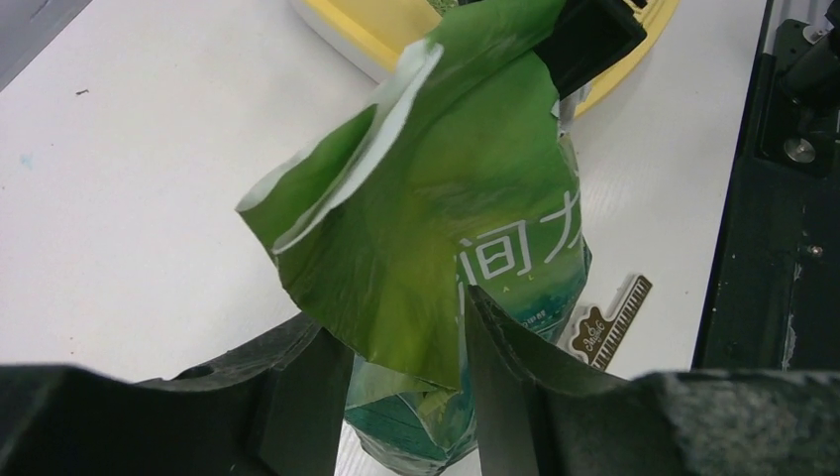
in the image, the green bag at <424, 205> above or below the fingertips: above
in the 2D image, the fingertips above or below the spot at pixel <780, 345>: above
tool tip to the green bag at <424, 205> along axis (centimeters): 2.1
